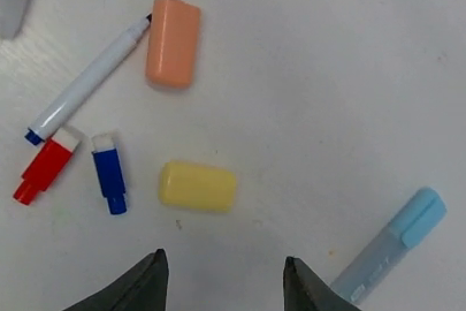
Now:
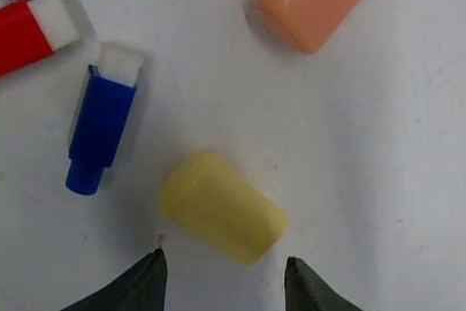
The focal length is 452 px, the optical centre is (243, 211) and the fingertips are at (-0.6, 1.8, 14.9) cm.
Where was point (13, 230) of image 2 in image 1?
[100, 253]
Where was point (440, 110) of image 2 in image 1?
[293, 67]
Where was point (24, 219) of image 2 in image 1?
[102, 242]
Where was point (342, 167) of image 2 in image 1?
[256, 131]
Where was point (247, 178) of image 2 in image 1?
[202, 165]
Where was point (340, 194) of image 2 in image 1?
[266, 146]
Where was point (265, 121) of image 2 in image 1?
[193, 130]
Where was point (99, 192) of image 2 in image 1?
[129, 209]
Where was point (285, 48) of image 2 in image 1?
[180, 89]
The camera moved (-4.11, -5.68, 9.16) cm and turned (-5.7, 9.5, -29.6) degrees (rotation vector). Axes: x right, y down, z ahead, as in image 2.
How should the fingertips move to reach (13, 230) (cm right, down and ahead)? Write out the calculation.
Same point in image 1: (100, 253)
Lens distortion: small
With the camera's turn undone = (100, 253) rotated by (5.7, -9.5, 29.6) degrees = (24, 109)
Parallax in y = 109 - 230 = -121 px
Pixels from centre = 109 - 211 = -102 px
Depth = (focal length × move down - pixels from centre × move ahead) / parallax = (452 × (-5.68) - (-102) × 9.16) / (-121) = (-2567.36 - (-934.32)) / (-121) = -1633.04 / (-121) = 13.5 cm
Right of the camera = (x - centre x) × depth / focal length = (13 - 243) × 13.5 / 452 = -6.9 cm
Down from the camera = (y - centre y) × depth / focal length = (230 - 211) × 13.5 / 452 = 0.6 cm
Offset = (right, down, depth) - fingertips = (-6.9, 0.6, 13.5) - (-0.6, 1.8, 14.9) = (-6.3, -1.2, -1.4) cm
Between the fingers? no
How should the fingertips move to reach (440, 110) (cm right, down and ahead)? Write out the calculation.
Same point in image 1: (293, 67)
Lens distortion: small
With the camera's turn undone = (293, 67) rotated by (5.7, -9.5, 29.6) degrees = (299, 47)
Parallax in x = 299 - 440 = -141 px
Pixels from centre = 299 - 243 = 56 px
Depth = (focal length × move right - pixels from centre × move ahead) / parallax = (452 × (-4.11) - 56 × 9.16) / (-141) = (-1857.72 - 512.96) / (-141) = -2370.68 / (-141) = 16.8 cm
Right of the camera = (x - centre x) × depth / focal length = (440 - 243) × 16.8 / 452 = 7.3 cm
Down from the camera = (y - centre y) × depth / focal length = (110 - 211) × 16.8 / 452 = -3.8 cm
Offset = (right, down, depth) - fingertips = (7.3, -3.8, 16.8) - (-0.6, 1.8, 14.9) = (7.9, -5.6, 1.9) cm
Between the fingers? no
